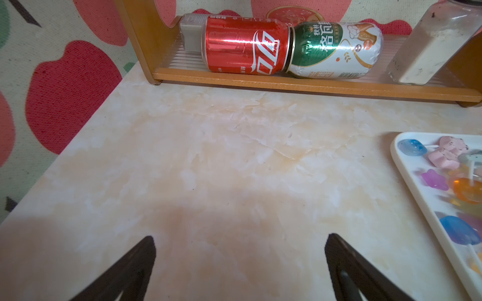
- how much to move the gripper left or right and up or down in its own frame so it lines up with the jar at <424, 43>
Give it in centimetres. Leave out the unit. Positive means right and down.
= 23.4, -10.2
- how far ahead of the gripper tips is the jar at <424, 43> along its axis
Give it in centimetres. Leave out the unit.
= 18.1
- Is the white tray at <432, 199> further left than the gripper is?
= no
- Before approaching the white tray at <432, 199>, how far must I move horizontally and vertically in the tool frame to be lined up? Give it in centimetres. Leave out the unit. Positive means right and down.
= 19.4, 3.0
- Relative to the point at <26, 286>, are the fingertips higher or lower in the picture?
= higher
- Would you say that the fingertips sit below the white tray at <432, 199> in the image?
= yes
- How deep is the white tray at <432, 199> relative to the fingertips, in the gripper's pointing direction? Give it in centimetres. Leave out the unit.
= 6.5
